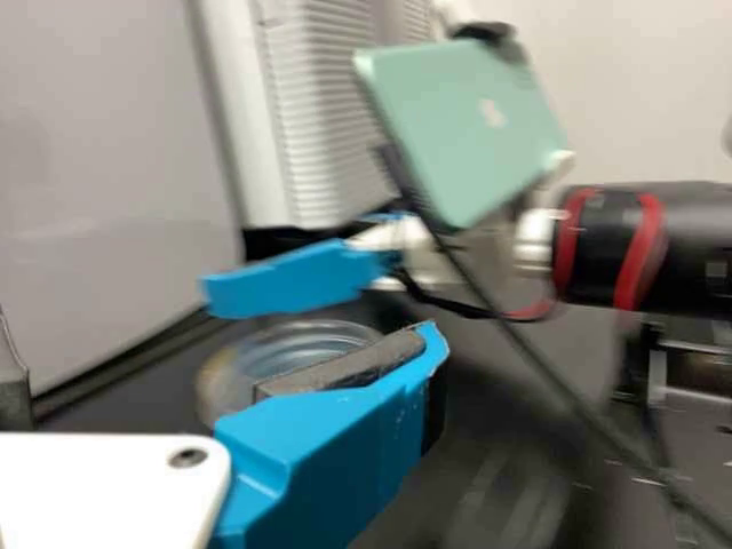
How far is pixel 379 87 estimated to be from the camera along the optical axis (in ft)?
0.624
